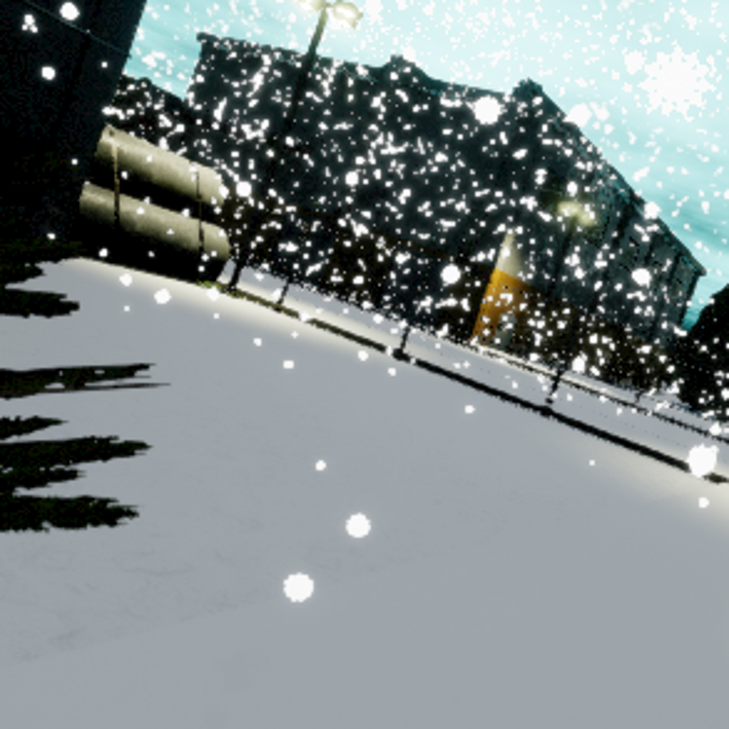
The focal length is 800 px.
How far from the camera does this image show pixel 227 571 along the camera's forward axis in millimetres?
5364

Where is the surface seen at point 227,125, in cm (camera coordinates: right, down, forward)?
(-960, -1777, 6129)

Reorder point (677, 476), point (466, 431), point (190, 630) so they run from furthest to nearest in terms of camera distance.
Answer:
point (677, 476) → point (466, 431) → point (190, 630)

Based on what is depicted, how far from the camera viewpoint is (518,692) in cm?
439

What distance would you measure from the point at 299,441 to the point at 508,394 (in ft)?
46.9

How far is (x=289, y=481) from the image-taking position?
7.80 m

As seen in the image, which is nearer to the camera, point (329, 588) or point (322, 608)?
point (322, 608)

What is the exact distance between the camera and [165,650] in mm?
3893

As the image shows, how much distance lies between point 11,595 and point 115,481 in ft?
6.83

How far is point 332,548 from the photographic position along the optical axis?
6.31m

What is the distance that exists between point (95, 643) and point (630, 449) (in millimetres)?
17446

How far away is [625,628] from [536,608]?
784 millimetres

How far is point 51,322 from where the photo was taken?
12.2 metres

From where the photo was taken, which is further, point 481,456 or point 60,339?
point 481,456

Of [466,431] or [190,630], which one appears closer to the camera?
[190,630]

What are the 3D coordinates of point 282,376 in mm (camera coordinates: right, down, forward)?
(-1253, 196, 13856)

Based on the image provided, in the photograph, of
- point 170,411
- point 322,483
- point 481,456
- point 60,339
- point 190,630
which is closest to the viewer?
point 190,630

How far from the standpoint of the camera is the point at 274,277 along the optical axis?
55.2m

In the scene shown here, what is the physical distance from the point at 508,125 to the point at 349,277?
15003 millimetres

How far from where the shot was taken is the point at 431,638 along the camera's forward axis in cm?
479

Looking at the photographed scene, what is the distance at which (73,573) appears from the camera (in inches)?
188

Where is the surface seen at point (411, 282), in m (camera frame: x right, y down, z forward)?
(3.47, -5.49, 53.21)

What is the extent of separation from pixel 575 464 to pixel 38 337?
903cm
